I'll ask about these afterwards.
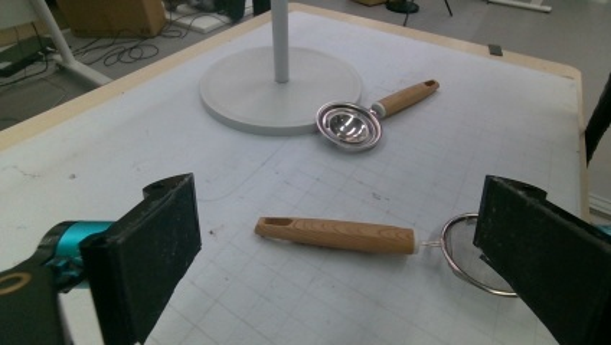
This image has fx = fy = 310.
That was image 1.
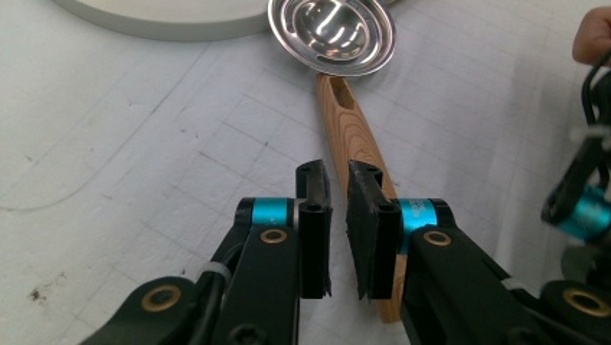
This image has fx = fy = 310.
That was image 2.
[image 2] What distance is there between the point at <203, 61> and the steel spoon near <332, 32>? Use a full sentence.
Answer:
In the real scene, the point at <203, 61> and the steel spoon near <332, 32> are separated by 7.2 cm, point to point.
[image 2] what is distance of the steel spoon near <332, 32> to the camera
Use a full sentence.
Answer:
Seen from the camera, the steel spoon near <332, 32> lies at a depth of 17.4 cm.
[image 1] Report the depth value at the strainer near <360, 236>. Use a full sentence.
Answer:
The depth of the strainer near <360, 236> is 22.7 cm.
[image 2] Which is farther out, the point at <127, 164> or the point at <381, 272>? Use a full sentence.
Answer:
Depth comparison of the point at <127, 164> and the point at <381, 272>: the farther is the point at <127, 164>.
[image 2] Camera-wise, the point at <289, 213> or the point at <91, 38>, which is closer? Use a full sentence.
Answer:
Looking at the point at <289, 213> and the point at <91, 38>, the camera sits closer to the point at <289, 213>.
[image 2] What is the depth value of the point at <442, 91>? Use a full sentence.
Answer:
The point at <442, 91> lies at roughly 17.9 cm from the camera.
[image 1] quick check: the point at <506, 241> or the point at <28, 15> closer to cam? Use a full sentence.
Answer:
Of the point at <506, 241> and the point at <28, 15>, nearest the camera position is the point at <506, 241>.
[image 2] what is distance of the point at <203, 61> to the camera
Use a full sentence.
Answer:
Seen from the camera, the point at <203, 61> lies at a depth of 16.6 cm.
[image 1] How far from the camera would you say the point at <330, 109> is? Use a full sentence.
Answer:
The point at <330, 109> has a depth from the camera of 35.2 cm.
